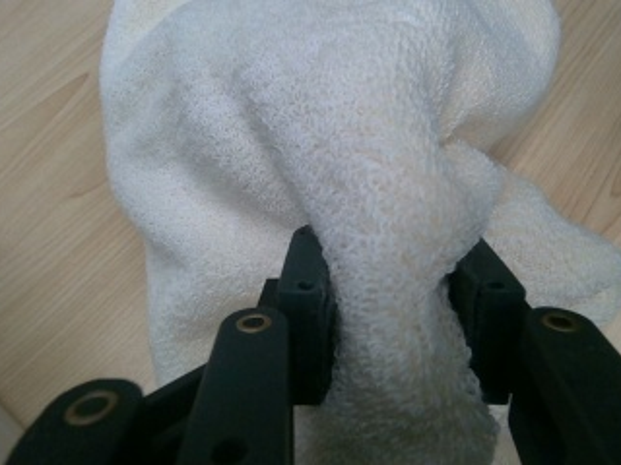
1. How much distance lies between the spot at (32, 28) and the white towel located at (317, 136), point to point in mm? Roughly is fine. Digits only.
258
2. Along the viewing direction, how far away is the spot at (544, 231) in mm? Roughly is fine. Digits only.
111
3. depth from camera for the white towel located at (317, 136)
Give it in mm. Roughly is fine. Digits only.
86
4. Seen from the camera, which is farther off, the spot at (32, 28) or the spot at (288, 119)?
spot at (32, 28)
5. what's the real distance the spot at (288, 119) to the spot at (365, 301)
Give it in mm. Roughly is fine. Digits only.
41
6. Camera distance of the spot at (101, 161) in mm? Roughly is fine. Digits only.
236
